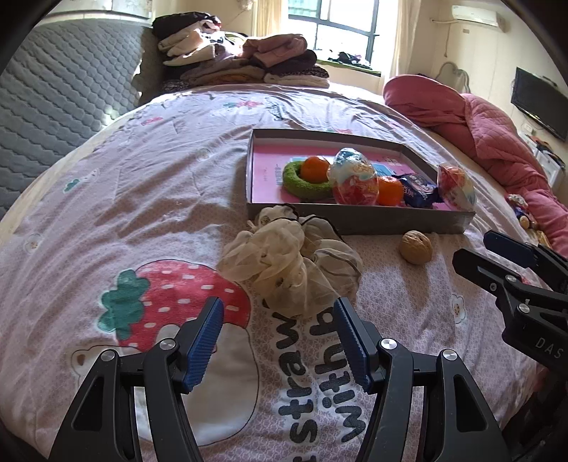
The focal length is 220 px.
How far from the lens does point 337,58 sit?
207.1 centimetres

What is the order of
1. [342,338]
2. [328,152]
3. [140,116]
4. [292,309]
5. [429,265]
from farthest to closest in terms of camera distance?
1. [140,116]
2. [328,152]
3. [429,265]
4. [292,309]
5. [342,338]

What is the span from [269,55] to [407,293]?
49.91 inches

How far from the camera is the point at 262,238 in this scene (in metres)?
0.13

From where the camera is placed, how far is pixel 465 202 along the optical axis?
197 mm

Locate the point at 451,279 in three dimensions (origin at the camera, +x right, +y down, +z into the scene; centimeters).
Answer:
(17.3, 3.6, 17.1)

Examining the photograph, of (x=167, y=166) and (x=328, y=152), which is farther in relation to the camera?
(x=328, y=152)

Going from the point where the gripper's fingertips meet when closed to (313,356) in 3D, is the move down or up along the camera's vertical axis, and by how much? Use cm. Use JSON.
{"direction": "down", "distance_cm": 3.9}

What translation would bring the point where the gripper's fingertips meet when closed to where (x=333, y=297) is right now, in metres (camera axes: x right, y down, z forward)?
(0.035, 0.000, 0.005)

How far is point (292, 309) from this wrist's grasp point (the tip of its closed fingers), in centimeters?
1.1

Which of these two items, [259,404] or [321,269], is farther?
[321,269]

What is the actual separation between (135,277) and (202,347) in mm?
107

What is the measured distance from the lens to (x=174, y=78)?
894mm

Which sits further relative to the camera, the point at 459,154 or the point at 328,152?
the point at 459,154

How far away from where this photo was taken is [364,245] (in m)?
0.20

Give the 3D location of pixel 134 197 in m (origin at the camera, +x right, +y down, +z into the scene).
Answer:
(-0.179, -0.057, 0.221)

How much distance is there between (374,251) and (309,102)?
0.61 m

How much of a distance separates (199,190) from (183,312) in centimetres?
15.5

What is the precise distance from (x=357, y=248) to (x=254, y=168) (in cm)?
17.5

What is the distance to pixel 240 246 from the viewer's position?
131 mm

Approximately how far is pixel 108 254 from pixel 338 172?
23.8 centimetres

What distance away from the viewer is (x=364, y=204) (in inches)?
7.84

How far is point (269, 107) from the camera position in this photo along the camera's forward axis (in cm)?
51.6

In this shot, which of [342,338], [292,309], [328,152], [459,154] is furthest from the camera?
[459,154]

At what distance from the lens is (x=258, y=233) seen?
0.13m

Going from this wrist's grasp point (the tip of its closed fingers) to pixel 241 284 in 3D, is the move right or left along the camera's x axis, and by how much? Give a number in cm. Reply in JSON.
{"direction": "left", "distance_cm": 2.8}

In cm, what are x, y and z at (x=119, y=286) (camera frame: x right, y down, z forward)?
(-12.8, 3.4, 13.8)
